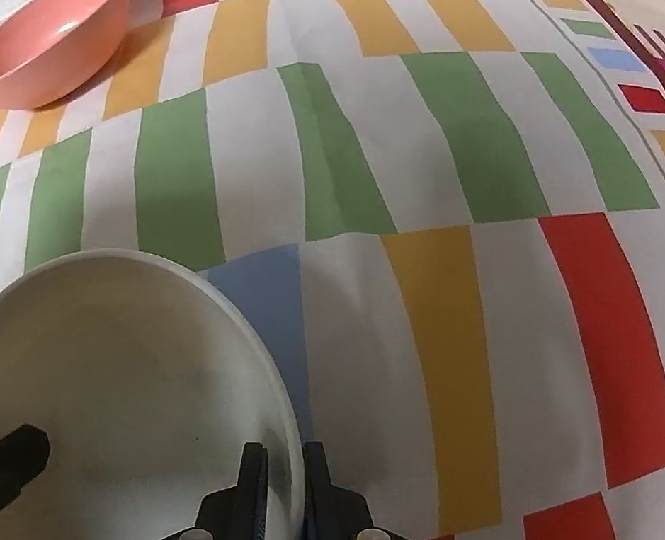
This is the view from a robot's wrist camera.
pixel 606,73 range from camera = 0.216 m
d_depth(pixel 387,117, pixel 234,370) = 0.075 m
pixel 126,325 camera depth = 0.130 m
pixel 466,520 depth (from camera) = 0.122 m
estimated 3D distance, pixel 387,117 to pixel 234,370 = 0.138 m
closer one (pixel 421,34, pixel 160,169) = pixel 160,169
